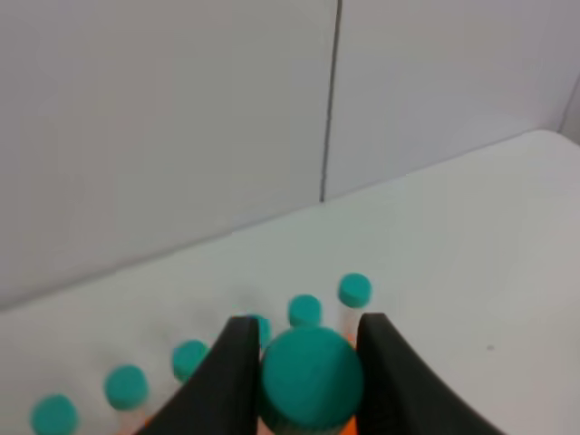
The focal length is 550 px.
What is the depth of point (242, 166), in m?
0.504
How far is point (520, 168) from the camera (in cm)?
67.3
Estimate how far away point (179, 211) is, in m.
0.496
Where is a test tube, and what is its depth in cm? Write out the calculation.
Position in the image: (313, 381)
Edge pixels: (260, 377), (362, 377)
Span in the image = 362 - 260 = 102 px
Real span ~ 2.0 cm
Distance from the camera = focal length * real span / span in the image = 550 * 2.0 / 102 = 10.8 cm
